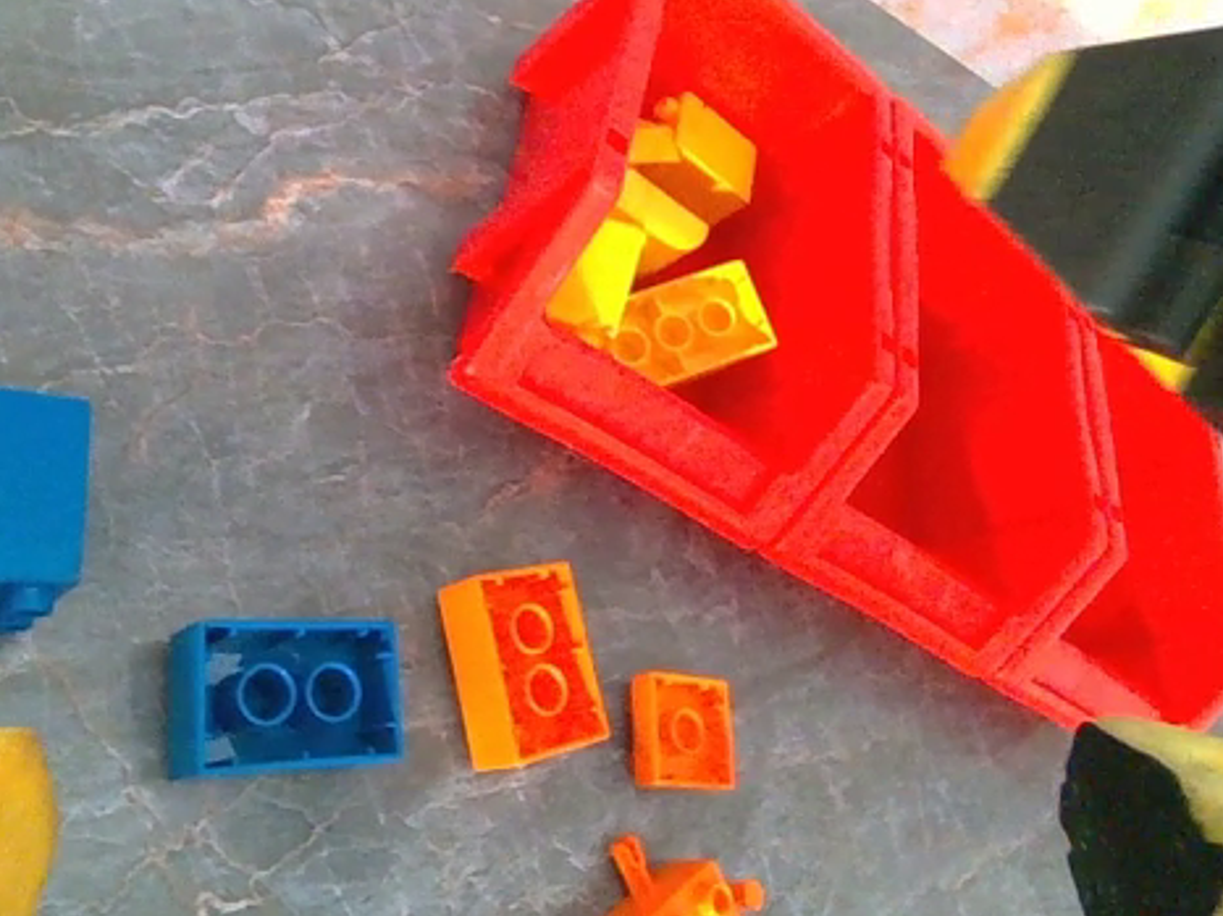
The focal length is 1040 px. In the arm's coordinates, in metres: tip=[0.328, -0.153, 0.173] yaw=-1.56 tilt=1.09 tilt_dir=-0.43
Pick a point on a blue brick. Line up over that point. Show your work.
Blue brick: pixel (297, 694)
Where the gripper would land: (50, 855)
Error right in the image ≈ 0.041 m
Error up in the image ≈ 0.034 m
Image right, in the arm's axes = (cos(yaw), sin(yaw)) = (cos(-1.56), sin(-1.56)) = (0.011, -1.000)
Image up, in the arm's axes = (-sin(yaw), cos(yaw)) = (1.000, 0.011)
Move = error right · image right + error up · image up = 0.041 · (0.011, -1.000) + 0.034 · (1.000, 0.011) = (0.034, -0.041) m
Goal = tip + move = (0.328, -0.153) + (0.034, -0.041) = (0.362, -0.194) m
Length of the move = √(0.034² + (-0.041)²) = 0.053 m
Already lined up (within 0.02 m)? 0.053 ≥ 0.02, so no
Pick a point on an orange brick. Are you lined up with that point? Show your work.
Orange brick: pixel (526, 673)
Where the gripper would land: (50, 855)
Error right in the image ≈ 0.103 m
Error up in the image ≈ 0.046 m
Image right, in the arm's axes = (cos(yaw), sin(yaw)) = (cos(-1.56), sin(-1.56)) = (0.011, -1.000)
Image up, in the arm's axes = (-sin(yaw), cos(yaw)) = (1.000, 0.011)
Move = error right · image right + error up · image up = 0.103 · (0.011, -1.000) + 0.046 · (1.000, 0.011) = (0.047, -0.102) m
Goal = tip + move = (0.328, -0.153) + (0.047, -0.102) = (0.375, -0.255) m
Length of the move = √(0.047² + (-0.102)²) = 0.112 m
Lined up (within 0.02 m)? 0.112 ≥ 0.02, so no
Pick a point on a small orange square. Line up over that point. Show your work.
Small orange square: pixel (683, 712)
Where the gripper would land: (50, 855)
Error right in the image ≈ 0.167 m
Error up in the image ≈ 0.044 m
Image right, in the arm's axes = (cos(yaw), sin(yaw)) = (cos(-1.56), sin(-1.56)) = (0.011, -1.000)
Image up, in the arm's axes = (-sin(yaw), cos(yaw)) = (1.000, 0.011)
Move = error right · image right + error up · image up = 0.167 · (0.011, -1.000) + 0.044 · (1.000, 0.011) = (0.046, -0.167) m
Goal = tip + move = (0.328, -0.153) + (0.046, -0.167) = (0.374, -0.320) m
Length of the move = √(0.046² + (-0.167)²) = 0.173 m
Already lined up (within 0.02 m)? 0.173 ≥ 0.02, so no
